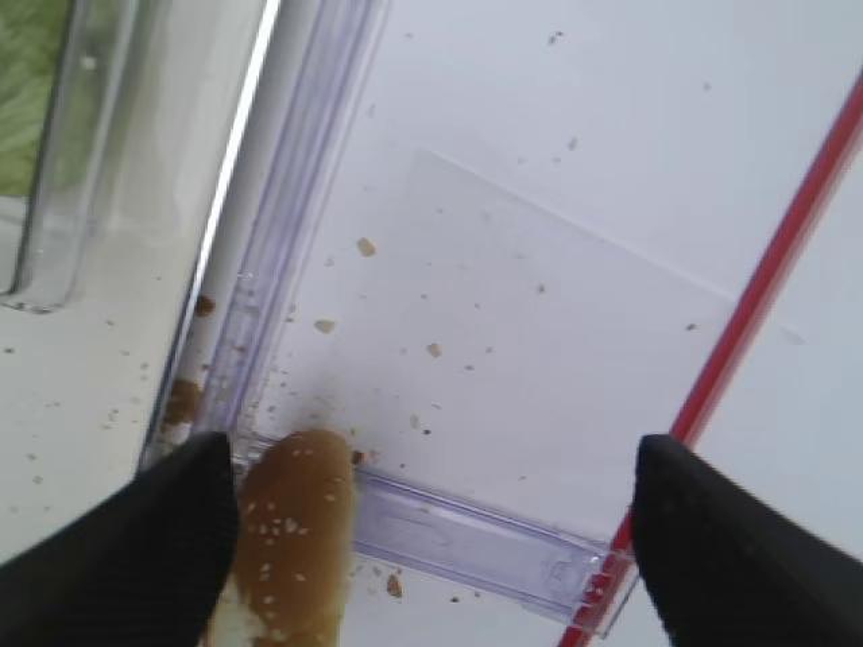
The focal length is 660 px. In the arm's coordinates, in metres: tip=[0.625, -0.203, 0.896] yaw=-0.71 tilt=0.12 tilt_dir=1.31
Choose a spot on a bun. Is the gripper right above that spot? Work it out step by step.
Bun: at (286, 589)
Spot straight below the gripper: (449, 303)
Gap right in the picture ≈ -0.041 m
Gap up in the picture ≈ -0.059 m
Picture right, in the arm's axes = (cos(yaw), sin(yaw)) = (cos(-0.71), sin(-0.71)) = (0.758, -0.652)
Picture up, in the arm's axes = (-sin(yaw), cos(yaw)) = (0.652, 0.758)
Move = gap right × picture right + gap up × picture up = -0.041 × (0.758, -0.652) + (-0.059) × (0.652, 0.758) = (-0.070, -0.018) m
Goal = tip + move = (0.625, -0.203) + (-0.070, -0.018) = (0.555, -0.221) m
Distance to move = √((-0.070)² + (-0.018)²) = 0.072 m
Lined up (within 0.02 m)? 0.072 ≥ 0.02, so no
